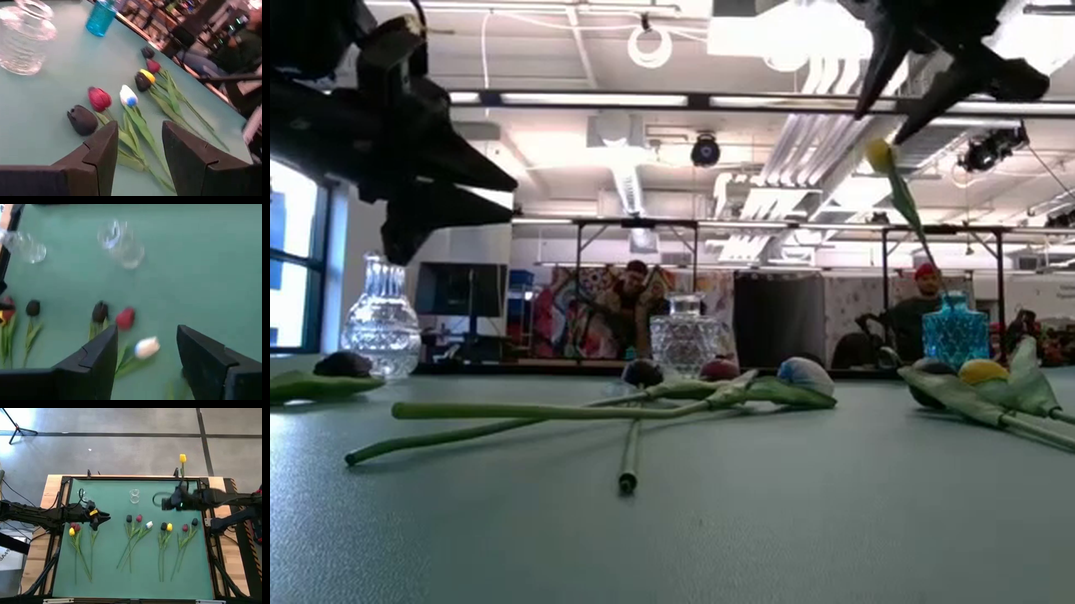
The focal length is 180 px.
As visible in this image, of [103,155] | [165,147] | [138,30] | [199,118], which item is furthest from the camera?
[138,30]

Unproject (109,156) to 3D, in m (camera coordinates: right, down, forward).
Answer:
(-0.009, 0.025, 0.075)

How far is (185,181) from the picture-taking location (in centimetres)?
7.6

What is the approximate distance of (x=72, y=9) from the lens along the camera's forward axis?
0.530 m

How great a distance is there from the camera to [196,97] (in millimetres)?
588

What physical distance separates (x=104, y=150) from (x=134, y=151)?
8.79 inches

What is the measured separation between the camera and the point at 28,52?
24.5 centimetres

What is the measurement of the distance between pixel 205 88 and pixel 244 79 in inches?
4.95

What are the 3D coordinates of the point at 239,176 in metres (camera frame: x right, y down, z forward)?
(0.028, 0.021, 0.047)

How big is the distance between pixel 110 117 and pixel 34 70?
144 millimetres

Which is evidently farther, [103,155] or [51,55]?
[51,55]

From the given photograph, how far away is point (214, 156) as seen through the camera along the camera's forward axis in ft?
0.216

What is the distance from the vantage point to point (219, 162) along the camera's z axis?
62 mm

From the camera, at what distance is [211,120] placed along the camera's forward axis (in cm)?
54.6

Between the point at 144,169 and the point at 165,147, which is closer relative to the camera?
the point at 165,147

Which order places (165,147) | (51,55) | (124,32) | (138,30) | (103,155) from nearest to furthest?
(103,155)
(165,147)
(51,55)
(124,32)
(138,30)

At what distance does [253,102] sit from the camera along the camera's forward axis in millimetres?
647

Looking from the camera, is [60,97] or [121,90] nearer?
[60,97]

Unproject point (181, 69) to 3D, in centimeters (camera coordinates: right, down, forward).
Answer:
(18.7, -10.5, 67.4)

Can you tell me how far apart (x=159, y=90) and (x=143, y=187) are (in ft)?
0.939

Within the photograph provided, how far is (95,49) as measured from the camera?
0.446 metres

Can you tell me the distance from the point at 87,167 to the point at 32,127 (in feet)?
0.679

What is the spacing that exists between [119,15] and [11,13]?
591mm
